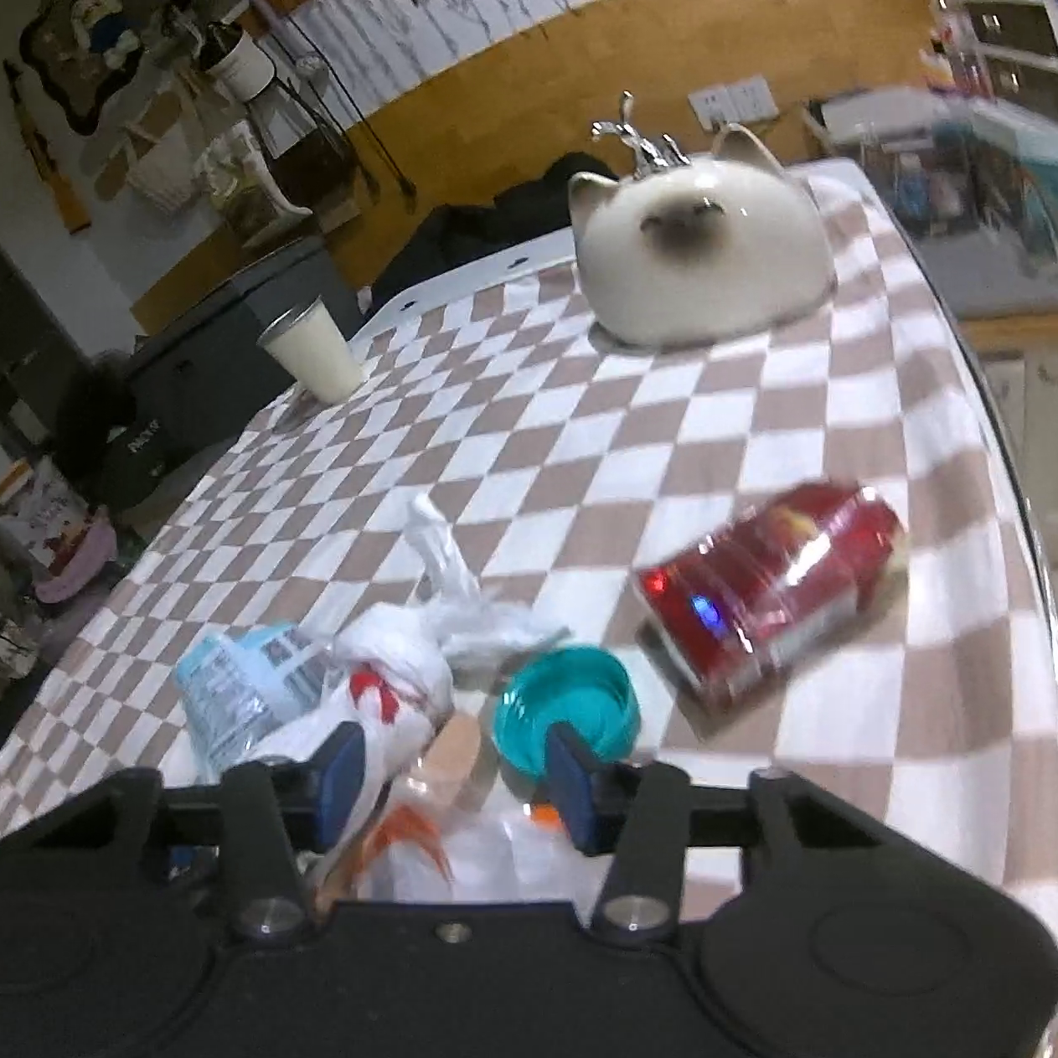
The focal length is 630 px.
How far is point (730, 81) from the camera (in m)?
0.841
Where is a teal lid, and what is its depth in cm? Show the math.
Location: (581, 686)
Edges: (493, 725), (634, 694)
Apparent size = sqrt((634 - 493)^2 + (725 - 694)^2) = 144 px
Actual size: about 5.0 cm
Depth = focal length * actual size / apparent size = 630 * 5.0 / 144 = 21.9 cm
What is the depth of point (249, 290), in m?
1.325
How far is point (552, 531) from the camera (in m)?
0.296
